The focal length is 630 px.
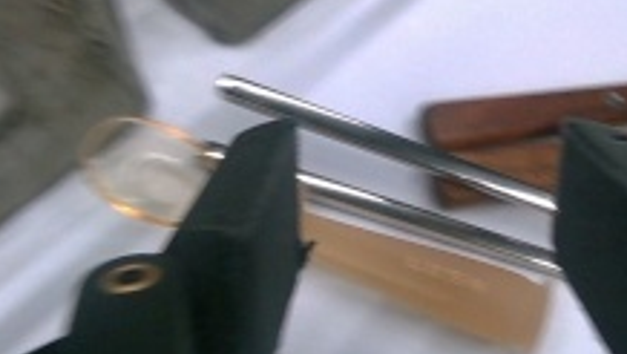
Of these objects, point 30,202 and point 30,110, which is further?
point 30,202

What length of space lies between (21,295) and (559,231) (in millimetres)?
141

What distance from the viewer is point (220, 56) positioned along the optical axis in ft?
0.707

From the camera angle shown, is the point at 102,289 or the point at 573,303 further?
the point at 573,303

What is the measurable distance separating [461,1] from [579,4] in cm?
4.6

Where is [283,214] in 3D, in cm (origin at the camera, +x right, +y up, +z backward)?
(-0.4, -0.5, -8.9)

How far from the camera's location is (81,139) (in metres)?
0.186

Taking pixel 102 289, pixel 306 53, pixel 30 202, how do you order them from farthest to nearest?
pixel 306 53 → pixel 30 202 → pixel 102 289

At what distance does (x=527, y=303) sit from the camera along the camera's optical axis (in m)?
0.163

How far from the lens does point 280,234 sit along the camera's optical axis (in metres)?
0.088

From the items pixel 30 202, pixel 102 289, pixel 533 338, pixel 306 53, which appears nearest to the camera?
pixel 102 289

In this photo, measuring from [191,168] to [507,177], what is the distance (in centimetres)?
9.4

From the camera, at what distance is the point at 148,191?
0.190 metres

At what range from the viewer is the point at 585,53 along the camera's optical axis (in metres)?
0.214

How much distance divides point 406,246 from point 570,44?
0.346 feet

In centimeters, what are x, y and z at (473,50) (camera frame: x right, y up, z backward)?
(5.7, 4.5, -21.5)

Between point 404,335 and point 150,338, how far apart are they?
0.115 metres

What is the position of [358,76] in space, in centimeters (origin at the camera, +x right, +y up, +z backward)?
(1.5, 3.4, -21.0)

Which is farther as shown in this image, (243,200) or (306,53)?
(306,53)

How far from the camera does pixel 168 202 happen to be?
0.188 meters

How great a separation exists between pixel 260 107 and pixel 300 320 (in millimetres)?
69

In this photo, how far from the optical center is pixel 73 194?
7.48 inches

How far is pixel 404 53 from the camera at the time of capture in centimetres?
21.5
